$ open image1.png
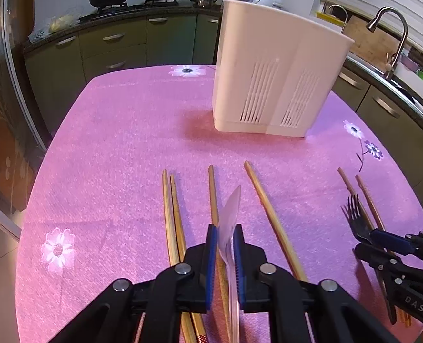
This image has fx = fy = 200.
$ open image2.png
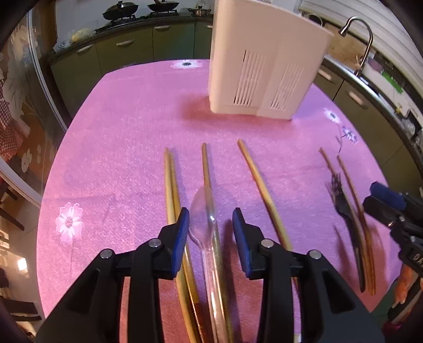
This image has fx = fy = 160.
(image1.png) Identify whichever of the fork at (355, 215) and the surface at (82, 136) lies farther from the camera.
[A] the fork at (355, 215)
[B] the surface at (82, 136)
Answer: B
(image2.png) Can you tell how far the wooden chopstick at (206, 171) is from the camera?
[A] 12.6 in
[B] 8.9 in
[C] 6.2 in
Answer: C
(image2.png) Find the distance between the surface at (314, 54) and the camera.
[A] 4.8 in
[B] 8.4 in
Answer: A
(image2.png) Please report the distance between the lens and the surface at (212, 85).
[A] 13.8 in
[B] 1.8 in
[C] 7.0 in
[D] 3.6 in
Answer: C
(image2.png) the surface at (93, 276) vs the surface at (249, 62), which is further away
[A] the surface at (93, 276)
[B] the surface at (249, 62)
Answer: B
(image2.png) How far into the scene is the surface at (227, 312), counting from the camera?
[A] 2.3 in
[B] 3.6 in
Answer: B
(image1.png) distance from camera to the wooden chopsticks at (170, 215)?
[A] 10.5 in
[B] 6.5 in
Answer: B
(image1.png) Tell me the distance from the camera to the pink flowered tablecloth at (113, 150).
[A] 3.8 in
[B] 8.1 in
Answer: B
